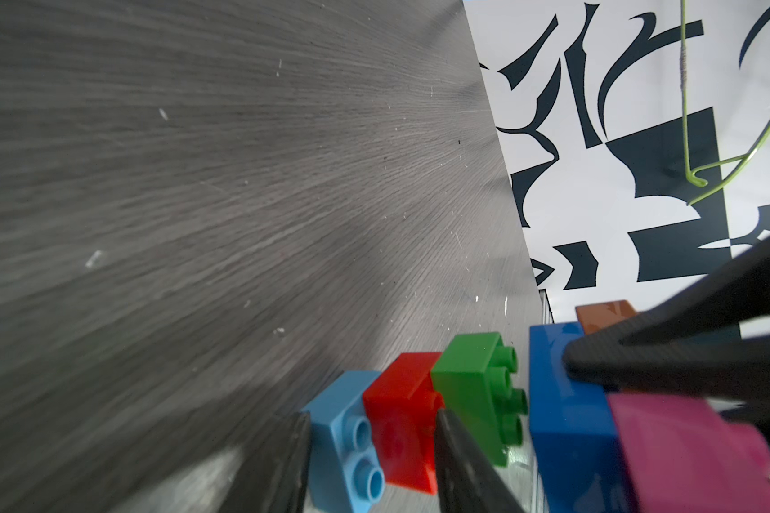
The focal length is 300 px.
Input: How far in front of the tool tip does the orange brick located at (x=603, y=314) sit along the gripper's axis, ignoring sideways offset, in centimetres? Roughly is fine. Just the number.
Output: 3
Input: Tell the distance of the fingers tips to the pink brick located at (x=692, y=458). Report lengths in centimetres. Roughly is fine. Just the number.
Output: 7
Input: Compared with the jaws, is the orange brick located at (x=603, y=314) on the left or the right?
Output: right
